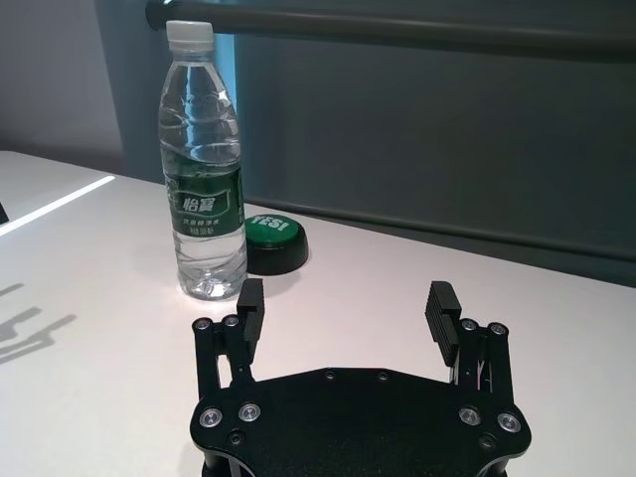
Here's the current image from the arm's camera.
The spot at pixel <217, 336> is 12.7 centimeters above the work surface.
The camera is 23.1 centimeters above the work surface.
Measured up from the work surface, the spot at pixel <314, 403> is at 14.2 centimeters.
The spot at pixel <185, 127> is 15.8 centimeters above the work surface.
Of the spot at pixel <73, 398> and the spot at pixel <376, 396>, the spot at pixel <376, 396> is higher.
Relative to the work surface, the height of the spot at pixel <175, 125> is 15.9 centimeters.
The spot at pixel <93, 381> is 0.0 centimeters above the work surface.
